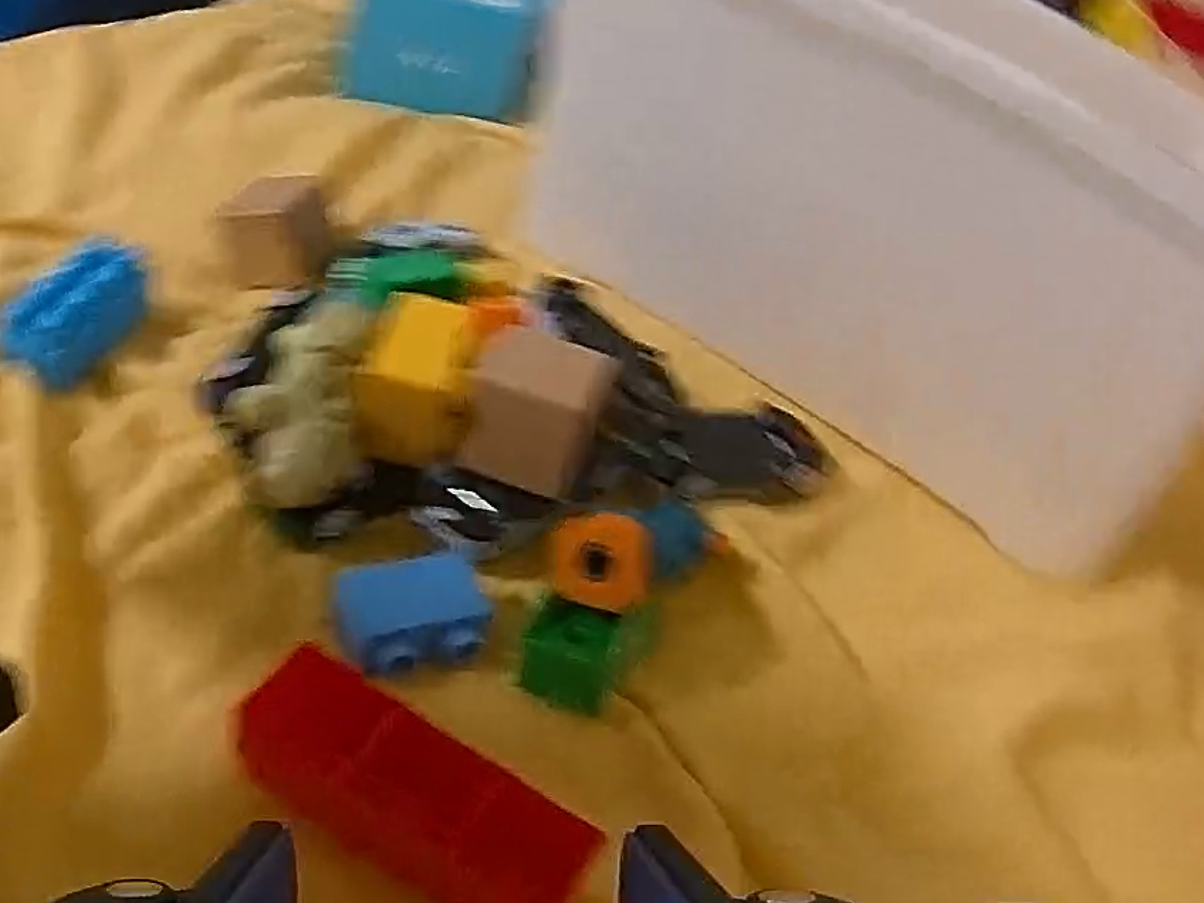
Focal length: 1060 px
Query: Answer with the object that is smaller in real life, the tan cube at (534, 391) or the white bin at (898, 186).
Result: the tan cube
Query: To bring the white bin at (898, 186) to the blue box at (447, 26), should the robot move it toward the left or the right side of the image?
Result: left
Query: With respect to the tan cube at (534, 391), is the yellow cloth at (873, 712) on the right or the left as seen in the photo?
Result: right
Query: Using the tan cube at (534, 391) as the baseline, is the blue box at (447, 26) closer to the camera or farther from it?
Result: farther
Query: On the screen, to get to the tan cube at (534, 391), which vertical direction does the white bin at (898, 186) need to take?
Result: down
